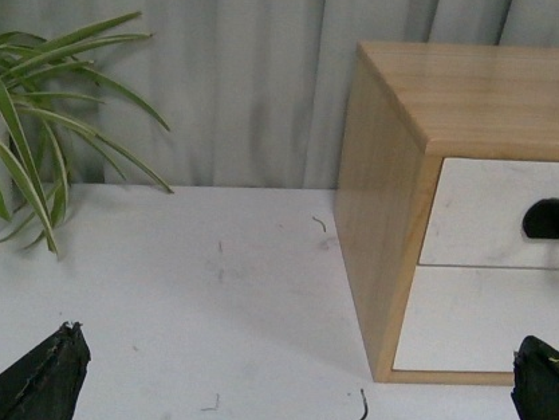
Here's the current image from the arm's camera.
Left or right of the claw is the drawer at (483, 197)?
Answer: Right
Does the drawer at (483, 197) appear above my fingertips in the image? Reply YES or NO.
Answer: YES
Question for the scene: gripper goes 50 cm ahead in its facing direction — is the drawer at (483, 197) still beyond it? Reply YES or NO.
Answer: NO
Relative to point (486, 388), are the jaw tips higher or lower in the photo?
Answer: Higher
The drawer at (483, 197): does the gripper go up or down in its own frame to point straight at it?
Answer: Down
